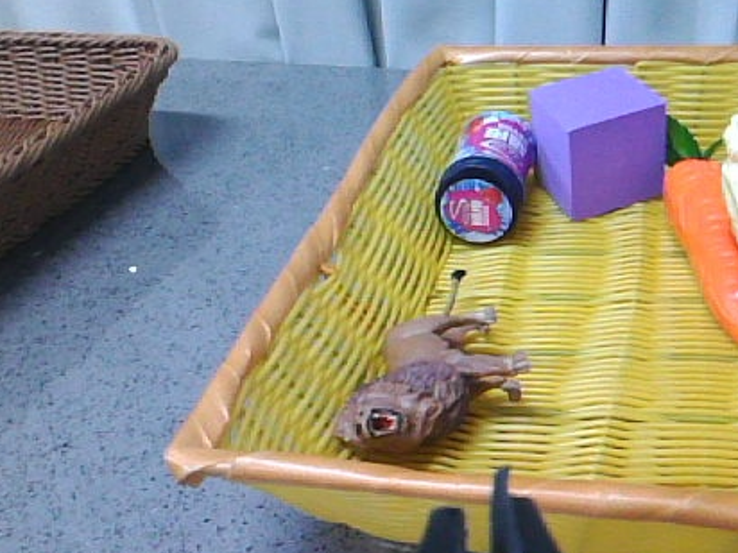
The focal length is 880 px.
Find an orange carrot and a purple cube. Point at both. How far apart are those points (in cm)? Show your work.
Orange carrot: pixel (699, 215), depth ≈ 45.7 cm
Purple cube: pixel (600, 122), depth ≈ 47.6 cm
Offset across the image ≈ 7.1 cm
Depth offset = 47.6 - 45.7 = 1.9 cm
Total distance = sqrt(offset across the image^2 + depth offset^2) = sqrt(7.1^2 + 1.9^2) = 7.3 cm
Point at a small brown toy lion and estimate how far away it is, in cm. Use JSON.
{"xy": [412, 405], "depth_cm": 33.6}
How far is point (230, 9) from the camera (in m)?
0.763
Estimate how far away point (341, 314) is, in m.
0.395
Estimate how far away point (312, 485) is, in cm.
27.6
